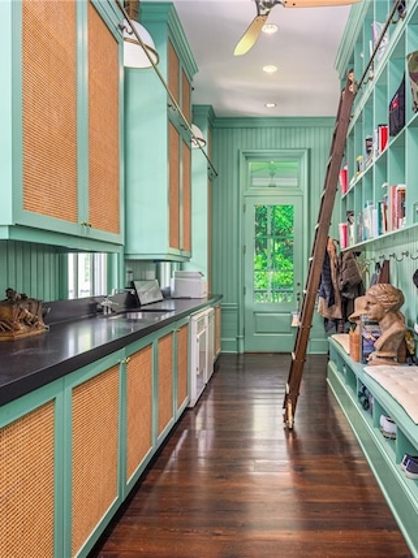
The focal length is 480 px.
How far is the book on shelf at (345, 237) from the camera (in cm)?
510.4
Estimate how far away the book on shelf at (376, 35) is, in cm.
348.4
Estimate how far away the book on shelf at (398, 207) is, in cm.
297.9
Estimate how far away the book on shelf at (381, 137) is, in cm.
343.9
